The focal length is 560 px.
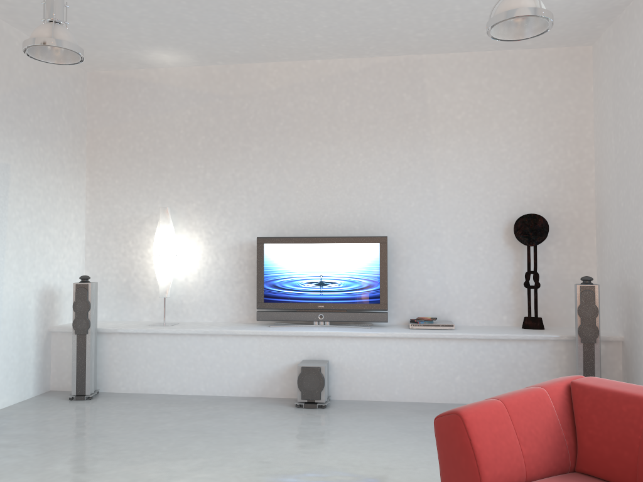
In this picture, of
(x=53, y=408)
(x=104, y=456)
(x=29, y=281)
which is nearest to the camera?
(x=104, y=456)

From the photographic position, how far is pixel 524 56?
5.75m

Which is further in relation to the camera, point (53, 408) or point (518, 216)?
point (518, 216)

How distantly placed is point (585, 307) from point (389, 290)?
75.0 inches

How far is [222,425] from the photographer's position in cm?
446

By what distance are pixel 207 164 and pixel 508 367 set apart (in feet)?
12.3

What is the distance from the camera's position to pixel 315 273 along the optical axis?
5.72m

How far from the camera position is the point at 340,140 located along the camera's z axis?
19.6 feet

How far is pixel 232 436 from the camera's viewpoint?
4191mm

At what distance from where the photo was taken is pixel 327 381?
5.16 m

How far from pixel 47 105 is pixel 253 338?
3.17 meters

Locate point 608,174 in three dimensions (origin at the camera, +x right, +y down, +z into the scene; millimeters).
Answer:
(2705, -630, 5244)

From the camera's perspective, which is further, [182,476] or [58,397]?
[58,397]

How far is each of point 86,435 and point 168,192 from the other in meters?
2.84

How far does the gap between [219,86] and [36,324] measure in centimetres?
312

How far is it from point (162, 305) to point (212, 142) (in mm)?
1895

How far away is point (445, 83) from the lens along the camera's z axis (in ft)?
19.2

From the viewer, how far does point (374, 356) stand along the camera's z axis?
17.3 ft

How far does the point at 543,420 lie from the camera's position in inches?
100.0

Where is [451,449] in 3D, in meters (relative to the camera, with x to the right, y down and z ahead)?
(0.55, 0.89, 2.37)

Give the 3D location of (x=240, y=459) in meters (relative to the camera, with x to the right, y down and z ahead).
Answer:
(-0.54, 1.45, 3.71)

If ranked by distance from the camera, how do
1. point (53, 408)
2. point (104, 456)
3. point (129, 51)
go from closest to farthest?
point (104, 456), point (53, 408), point (129, 51)

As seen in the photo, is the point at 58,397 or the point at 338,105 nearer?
the point at 58,397
